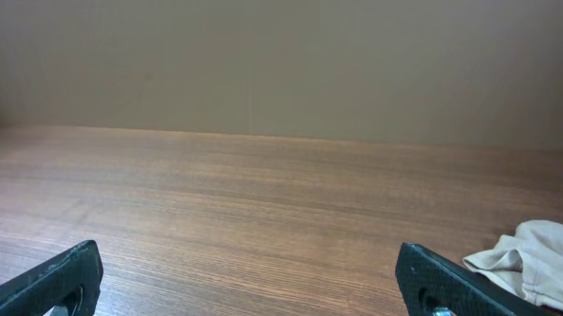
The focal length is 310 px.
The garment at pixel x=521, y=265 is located 0.324 metres from the end effector's fingertips.
